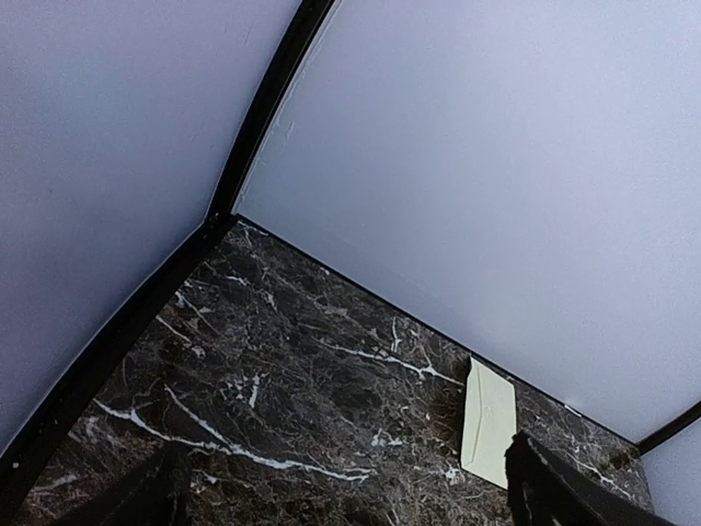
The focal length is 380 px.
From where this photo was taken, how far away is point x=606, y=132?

Maybe 41 centimeters.

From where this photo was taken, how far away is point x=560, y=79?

Maybe 39 centimeters.

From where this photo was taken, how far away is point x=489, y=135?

Maybe 45 centimeters.

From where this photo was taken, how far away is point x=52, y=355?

Maybe 25 centimeters.

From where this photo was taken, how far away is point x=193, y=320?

Maybe 39 centimeters.

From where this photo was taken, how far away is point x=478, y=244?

Maybe 54 centimeters.

